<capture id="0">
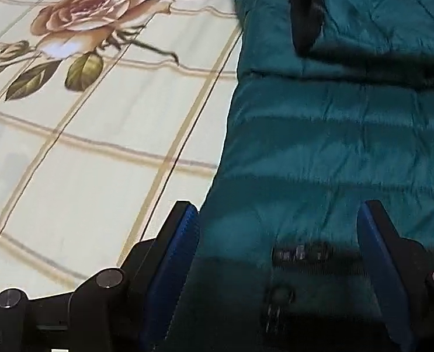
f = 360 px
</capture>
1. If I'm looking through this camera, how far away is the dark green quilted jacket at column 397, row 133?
Approximately 207 mm
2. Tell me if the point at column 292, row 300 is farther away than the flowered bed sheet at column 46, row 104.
Nope
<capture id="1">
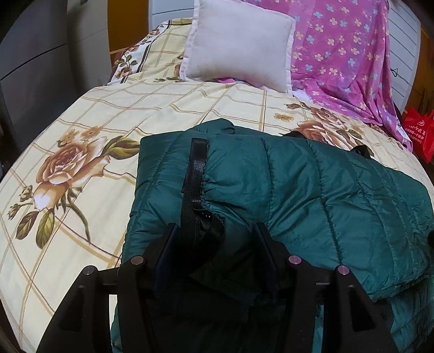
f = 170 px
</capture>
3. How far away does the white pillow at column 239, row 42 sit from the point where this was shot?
Approximately 449 mm
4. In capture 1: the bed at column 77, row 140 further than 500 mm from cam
Nope
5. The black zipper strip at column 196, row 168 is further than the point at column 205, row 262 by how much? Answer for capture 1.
Approximately 29 mm
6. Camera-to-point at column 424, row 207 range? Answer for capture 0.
Approximately 179 mm
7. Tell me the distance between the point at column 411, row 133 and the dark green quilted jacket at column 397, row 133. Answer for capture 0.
Approximately 11 mm
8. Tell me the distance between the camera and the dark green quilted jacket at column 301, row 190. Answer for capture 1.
Approximately 123 mm
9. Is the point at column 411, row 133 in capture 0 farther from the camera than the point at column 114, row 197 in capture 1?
Yep
